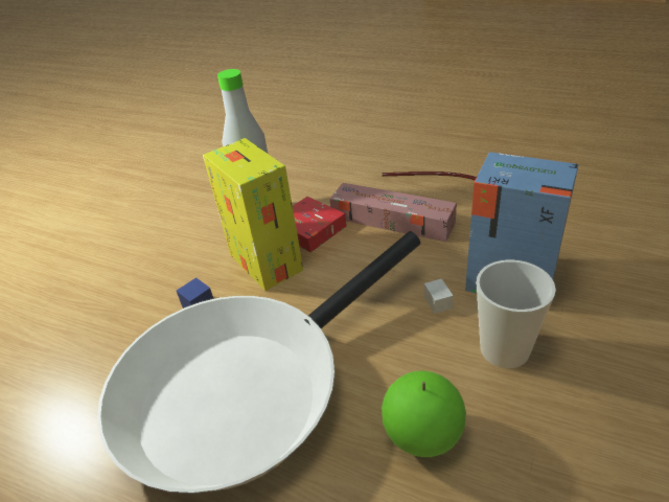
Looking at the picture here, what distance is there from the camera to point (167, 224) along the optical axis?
85.7 cm

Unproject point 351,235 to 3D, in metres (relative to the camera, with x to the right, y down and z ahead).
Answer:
(0.025, -0.022, 0.790)

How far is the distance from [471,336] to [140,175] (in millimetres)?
671

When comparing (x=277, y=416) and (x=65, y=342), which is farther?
(x=65, y=342)

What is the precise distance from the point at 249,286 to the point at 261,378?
0.161 m

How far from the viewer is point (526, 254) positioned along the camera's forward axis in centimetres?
60.7

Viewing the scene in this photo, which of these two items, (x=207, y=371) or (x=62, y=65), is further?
(x=62, y=65)

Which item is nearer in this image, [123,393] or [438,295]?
[123,393]

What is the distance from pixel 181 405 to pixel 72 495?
0.127 metres

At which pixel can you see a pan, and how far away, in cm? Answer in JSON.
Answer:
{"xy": [225, 387], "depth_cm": 59.5}

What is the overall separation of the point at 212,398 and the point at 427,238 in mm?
366

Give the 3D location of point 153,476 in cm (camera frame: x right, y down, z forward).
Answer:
(-16.7, 20.7, 49.9)

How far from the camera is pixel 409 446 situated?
0.483m

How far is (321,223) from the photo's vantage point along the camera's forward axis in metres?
0.778

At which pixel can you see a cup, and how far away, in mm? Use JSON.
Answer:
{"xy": [506, 324], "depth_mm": 533}

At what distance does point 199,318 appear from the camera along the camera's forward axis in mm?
643

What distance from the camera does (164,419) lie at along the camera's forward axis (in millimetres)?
570

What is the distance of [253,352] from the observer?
0.630m

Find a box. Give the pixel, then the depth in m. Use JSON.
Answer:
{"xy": [255, 211], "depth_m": 0.642}

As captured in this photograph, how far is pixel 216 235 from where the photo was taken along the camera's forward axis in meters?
0.821
